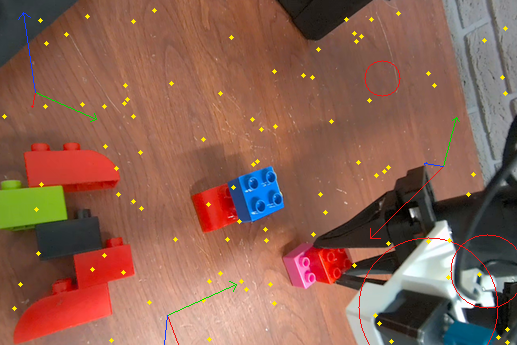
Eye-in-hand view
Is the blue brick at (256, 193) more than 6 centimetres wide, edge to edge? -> no
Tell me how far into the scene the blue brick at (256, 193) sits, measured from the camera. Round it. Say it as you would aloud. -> twenty centimetres
